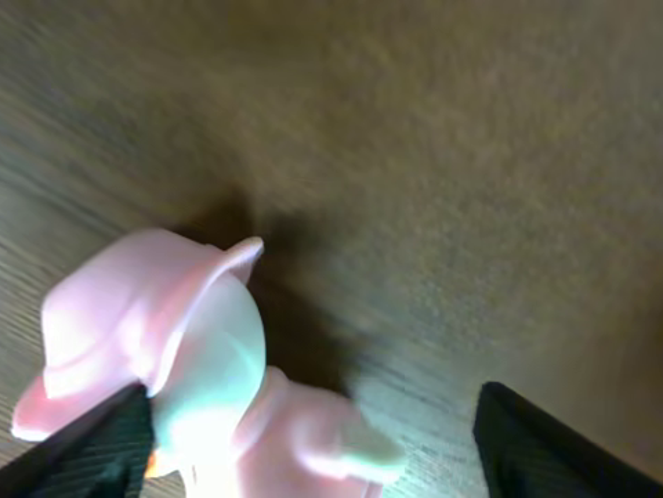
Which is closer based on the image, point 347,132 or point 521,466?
point 521,466

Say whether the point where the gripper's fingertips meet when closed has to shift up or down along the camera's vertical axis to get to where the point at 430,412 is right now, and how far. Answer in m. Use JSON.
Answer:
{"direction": "down", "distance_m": 0.024}

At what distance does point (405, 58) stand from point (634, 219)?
0.098 meters

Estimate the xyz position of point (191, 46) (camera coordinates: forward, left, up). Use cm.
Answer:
(12.3, 3.9, 5.6)

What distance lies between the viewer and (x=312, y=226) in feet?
0.454

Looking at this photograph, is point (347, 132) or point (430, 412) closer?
point (347, 132)

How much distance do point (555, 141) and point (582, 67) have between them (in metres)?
0.024

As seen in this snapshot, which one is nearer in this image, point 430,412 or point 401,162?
point 401,162

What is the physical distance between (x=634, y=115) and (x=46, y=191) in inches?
7.26

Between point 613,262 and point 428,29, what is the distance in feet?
0.336

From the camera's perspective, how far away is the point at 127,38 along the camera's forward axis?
0.392 ft

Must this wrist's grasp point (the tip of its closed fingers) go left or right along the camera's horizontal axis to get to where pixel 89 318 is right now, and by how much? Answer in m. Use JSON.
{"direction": "left", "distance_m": 0.049}

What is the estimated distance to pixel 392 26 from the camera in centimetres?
13.1

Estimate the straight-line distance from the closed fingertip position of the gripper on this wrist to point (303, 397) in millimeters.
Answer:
29

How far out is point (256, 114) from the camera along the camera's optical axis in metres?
0.129

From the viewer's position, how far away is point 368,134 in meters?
0.136

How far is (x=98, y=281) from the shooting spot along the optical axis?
98mm

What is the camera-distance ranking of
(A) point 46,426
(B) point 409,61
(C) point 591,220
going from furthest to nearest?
1. (C) point 591,220
2. (B) point 409,61
3. (A) point 46,426

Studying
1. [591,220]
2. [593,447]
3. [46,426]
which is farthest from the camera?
[591,220]

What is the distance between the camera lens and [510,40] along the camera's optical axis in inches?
5.41

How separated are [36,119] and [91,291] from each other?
0.057 metres

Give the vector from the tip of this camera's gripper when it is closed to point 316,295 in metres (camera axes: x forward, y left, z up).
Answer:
(0.048, 0.001, 0.019)

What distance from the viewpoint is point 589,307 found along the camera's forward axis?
6.35 inches

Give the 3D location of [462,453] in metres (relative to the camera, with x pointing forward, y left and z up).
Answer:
(0.165, -0.048, -0.075)

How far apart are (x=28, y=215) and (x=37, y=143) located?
0.020 m

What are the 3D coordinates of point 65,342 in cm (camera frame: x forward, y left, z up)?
(9.6, 5.8, -2.0)

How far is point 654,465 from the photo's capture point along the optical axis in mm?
182
